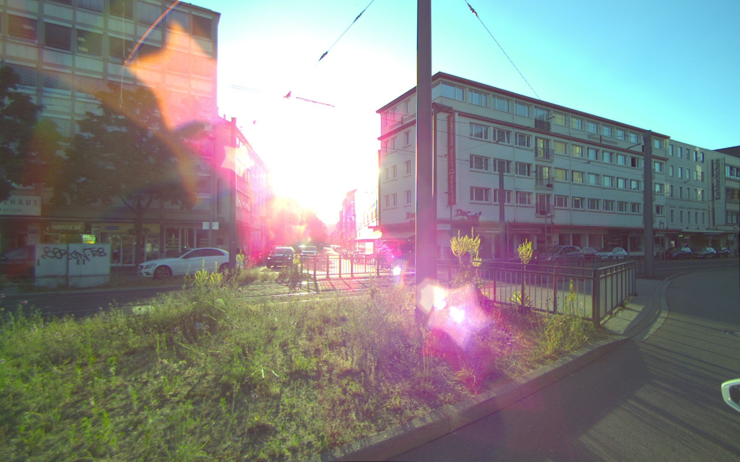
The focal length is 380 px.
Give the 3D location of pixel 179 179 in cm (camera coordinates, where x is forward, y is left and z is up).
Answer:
(2276, 1160, 314)

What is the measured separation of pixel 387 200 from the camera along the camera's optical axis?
131 feet

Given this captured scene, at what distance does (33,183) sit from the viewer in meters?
25.1

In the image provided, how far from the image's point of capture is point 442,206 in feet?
108

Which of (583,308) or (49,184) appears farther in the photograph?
(49,184)

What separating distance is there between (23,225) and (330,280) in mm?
26152

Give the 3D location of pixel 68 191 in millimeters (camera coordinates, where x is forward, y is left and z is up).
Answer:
(21518, 17265, 2313)

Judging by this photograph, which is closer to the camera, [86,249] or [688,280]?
[86,249]

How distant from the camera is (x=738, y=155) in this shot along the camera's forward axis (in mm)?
76040

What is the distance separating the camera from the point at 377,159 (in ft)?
138

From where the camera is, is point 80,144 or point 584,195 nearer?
point 80,144

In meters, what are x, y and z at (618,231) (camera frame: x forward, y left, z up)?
(48.24, -31.22, 0.32)

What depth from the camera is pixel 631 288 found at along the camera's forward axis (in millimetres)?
10730

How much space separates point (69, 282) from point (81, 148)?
1410 cm

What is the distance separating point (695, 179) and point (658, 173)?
37.6 ft

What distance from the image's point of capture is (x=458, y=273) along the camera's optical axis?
8848mm

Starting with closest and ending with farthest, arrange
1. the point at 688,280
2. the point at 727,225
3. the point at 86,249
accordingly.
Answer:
the point at 86,249 → the point at 688,280 → the point at 727,225

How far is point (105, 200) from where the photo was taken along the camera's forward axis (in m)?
22.7

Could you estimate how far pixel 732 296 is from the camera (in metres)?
9.90

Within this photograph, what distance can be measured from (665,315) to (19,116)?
28.8m

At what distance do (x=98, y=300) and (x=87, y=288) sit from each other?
3480mm

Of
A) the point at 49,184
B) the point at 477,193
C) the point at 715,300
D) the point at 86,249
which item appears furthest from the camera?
the point at 477,193

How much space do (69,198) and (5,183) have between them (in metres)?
5.33
